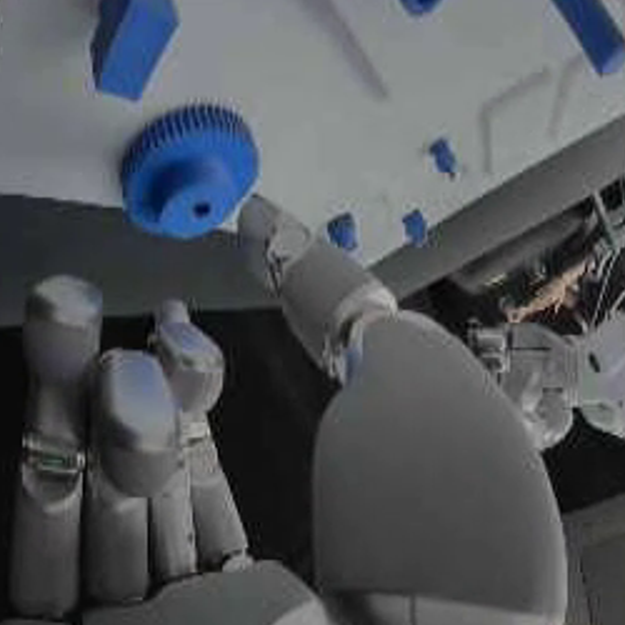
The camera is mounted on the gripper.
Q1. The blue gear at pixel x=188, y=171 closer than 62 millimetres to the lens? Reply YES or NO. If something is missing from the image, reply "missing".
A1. NO

